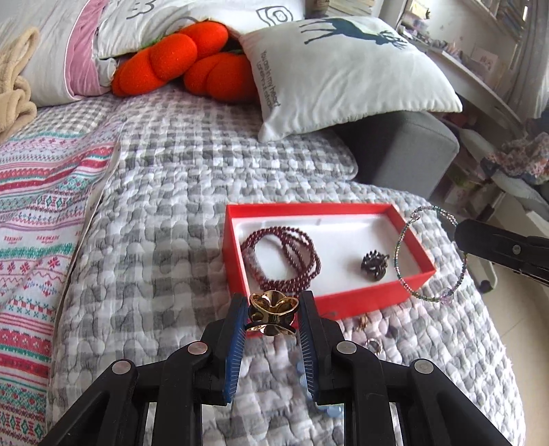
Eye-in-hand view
Given the spot at pixel x=202, y=73 and the spot at pixel x=448, y=367, return the one farther from the camera. Tell me briefly.

That would be the spot at pixel x=202, y=73.

Tell me the distance from the viewpoint to the spot at pixel x=331, y=425. Tell me briefly.

Roughly 14.4 cm from the viewpoint.

What is the direct line distance between the spot at pixel x=202, y=73 and the spot at pixel x=472, y=251? Tell me briefly.

The distance is about 63.6 cm.

Need depth of the spot at pixel x=92, y=151 from the camera. Tell me briefly.

It's 32.1 cm away.

which is deeper the spot at pixel x=440, y=63 or the spot at pixel x=472, y=251
Tell me briefly.

The spot at pixel x=440, y=63 is further.

Depth to the spot at pixel x=442, y=361, please. Tell me briefly.

I'd say 19.3 cm.

